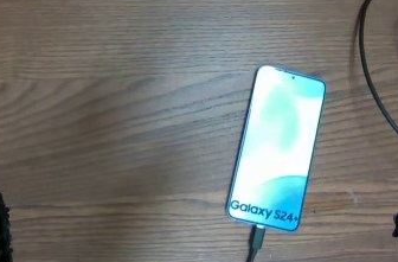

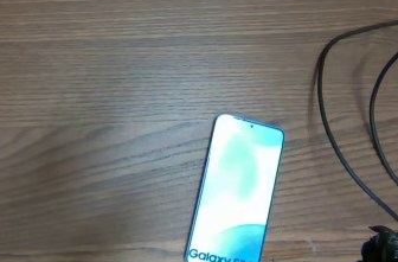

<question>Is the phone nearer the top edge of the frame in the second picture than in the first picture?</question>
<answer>no</answer>
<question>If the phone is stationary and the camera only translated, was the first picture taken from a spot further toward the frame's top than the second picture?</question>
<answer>no</answer>
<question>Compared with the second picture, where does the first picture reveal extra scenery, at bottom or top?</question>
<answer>bottom</answer>
